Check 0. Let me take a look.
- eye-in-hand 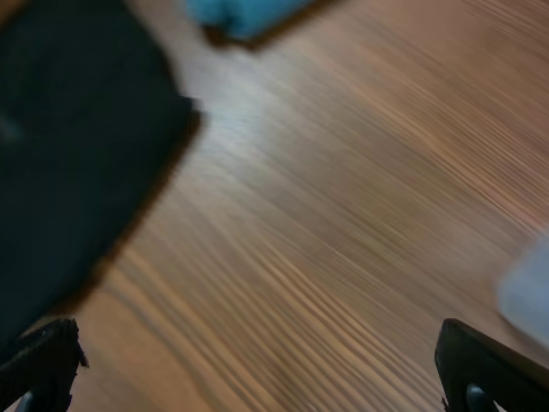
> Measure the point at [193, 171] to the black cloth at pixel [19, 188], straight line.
0.122m
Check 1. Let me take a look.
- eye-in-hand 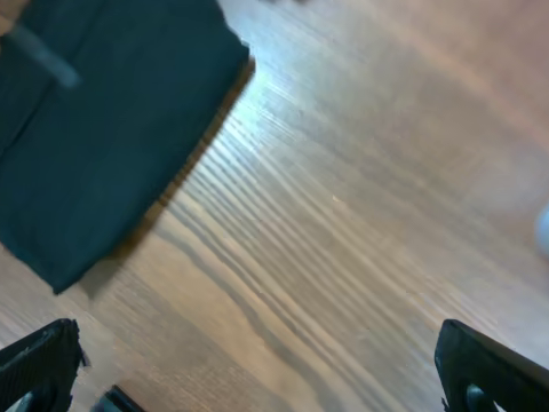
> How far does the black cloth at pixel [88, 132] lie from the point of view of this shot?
0.262m
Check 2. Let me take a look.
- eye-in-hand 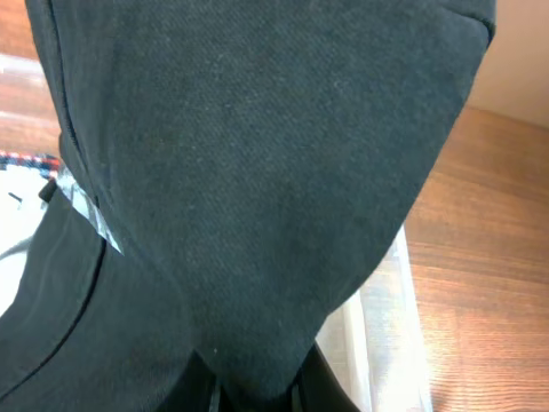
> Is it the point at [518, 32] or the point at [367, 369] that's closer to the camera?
the point at [367, 369]
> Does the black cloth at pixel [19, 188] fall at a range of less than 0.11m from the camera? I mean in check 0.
nope
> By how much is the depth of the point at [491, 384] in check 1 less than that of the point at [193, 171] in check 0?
0.209m
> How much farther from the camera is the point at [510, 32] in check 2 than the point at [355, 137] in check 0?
0.143m
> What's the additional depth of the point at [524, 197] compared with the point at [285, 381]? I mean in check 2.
0.447m
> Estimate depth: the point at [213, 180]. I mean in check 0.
0.283m
